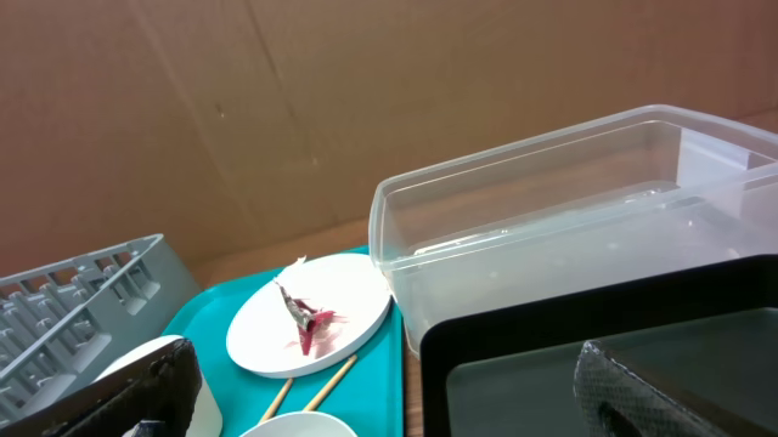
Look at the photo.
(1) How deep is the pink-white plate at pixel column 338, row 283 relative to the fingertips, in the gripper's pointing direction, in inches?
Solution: Only counting the approach direction, the pink-white plate at pixel column 338, row 283 is forward of the fingertip plane by 12.3 inches.
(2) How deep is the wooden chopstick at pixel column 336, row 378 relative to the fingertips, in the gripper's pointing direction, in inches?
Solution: Only counting the approach direction, the wooden chopstick at pixel column 336, row 378 is forward of the fingertip plane by 7.0 inches.
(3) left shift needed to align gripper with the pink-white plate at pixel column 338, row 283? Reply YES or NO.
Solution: YES
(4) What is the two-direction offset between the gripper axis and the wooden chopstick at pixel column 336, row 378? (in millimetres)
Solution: In the gripper frame, pointing the fingers straight at the wooden chopstick at pixel column 336, row 378 calls for a shift of 44 millimetres left and 195 millimetres down.
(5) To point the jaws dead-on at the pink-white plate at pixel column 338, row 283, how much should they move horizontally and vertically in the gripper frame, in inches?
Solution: Aligning the claw with the pink-white plate at pixel column 338, row 283 in gripper coordinates takes 2.2 inches left and 7.5 inches down.
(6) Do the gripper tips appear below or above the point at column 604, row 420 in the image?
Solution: In the image, the gripper tips are above the point at column 604, row 420.
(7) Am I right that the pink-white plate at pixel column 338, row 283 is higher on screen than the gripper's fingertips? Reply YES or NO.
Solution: YES.
